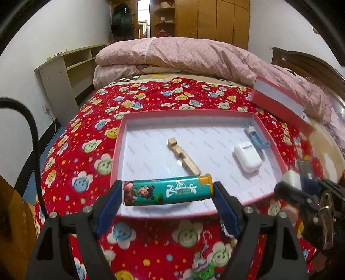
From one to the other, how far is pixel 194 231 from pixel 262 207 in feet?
0.396

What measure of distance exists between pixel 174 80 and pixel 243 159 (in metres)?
0.387

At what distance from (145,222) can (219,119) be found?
23.1 centimetres

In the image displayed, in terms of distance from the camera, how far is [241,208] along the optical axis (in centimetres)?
7.2

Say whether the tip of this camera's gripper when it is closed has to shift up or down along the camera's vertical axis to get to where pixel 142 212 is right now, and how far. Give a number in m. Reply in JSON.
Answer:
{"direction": "down", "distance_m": 0.052}

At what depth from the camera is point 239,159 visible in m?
0.197

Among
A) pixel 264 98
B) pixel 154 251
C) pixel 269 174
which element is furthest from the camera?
pixel 264 98

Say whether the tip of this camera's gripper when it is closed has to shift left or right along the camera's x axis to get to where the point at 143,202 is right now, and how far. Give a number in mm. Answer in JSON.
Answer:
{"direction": "left", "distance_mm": 19}

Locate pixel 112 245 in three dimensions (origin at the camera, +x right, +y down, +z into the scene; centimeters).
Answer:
(-7.3, 13.1, 12.9)

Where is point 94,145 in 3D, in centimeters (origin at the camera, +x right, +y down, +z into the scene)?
(-13.5, -0.3, 22.0)

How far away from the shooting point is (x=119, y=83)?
483 millimetres

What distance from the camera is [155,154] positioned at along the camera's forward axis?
0.213 metres

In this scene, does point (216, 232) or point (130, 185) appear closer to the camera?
point (130, 185)

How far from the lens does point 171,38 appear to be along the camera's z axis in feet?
1.980

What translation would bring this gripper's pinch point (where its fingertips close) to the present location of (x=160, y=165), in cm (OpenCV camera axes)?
(-1.1, -0.7, 7.1)

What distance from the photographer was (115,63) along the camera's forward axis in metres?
0.581

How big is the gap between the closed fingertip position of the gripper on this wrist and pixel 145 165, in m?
0.078

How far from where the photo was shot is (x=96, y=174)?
0.610 feet

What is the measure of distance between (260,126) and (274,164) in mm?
88

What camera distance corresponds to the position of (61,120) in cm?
108.2

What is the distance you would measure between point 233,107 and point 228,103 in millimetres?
23

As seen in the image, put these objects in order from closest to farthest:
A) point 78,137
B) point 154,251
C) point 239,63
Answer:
point 154,251
point 78,137
point 239,63

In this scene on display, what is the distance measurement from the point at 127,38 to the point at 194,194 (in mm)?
3090

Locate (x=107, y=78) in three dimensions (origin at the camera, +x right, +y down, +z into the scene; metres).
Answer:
(-0.326, -0.375, 0.602)

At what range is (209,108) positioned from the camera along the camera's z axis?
0.318 meters

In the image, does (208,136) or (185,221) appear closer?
(185,221)

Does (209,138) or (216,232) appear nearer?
(216,232)
